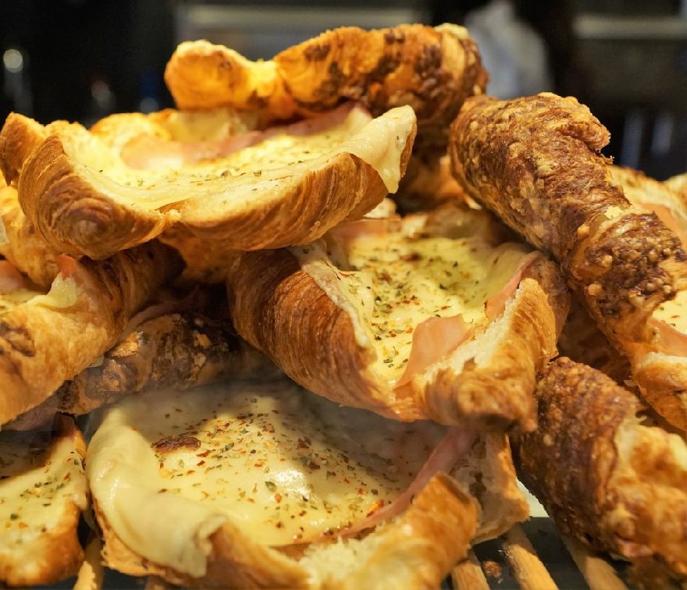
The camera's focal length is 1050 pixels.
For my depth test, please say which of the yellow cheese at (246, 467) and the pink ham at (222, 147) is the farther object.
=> pink ham
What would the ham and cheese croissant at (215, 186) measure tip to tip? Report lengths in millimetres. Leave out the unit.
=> 129
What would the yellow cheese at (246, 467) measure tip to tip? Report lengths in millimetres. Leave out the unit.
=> 114
